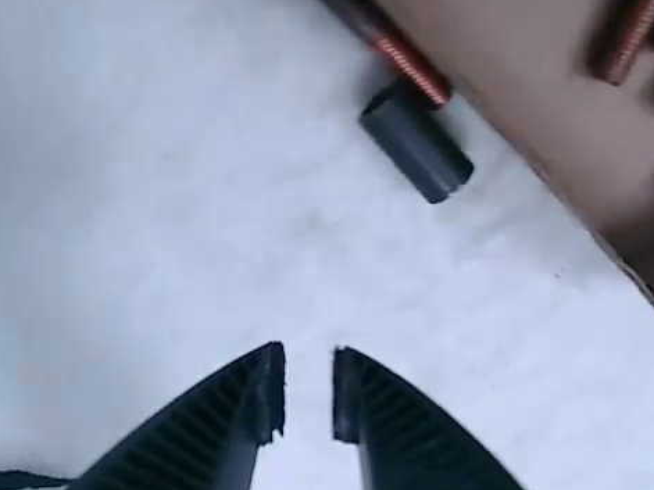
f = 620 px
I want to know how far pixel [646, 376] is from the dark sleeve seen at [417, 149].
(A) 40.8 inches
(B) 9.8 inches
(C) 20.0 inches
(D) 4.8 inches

D

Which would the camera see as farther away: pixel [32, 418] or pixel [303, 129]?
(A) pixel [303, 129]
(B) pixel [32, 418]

B

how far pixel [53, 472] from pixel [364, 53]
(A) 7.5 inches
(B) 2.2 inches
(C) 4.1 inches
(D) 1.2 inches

A

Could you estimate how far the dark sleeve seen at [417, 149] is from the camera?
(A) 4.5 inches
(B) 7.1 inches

B

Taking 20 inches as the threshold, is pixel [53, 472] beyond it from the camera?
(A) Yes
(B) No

B

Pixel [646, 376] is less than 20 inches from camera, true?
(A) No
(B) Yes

B

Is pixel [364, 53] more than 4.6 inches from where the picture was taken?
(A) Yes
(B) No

A

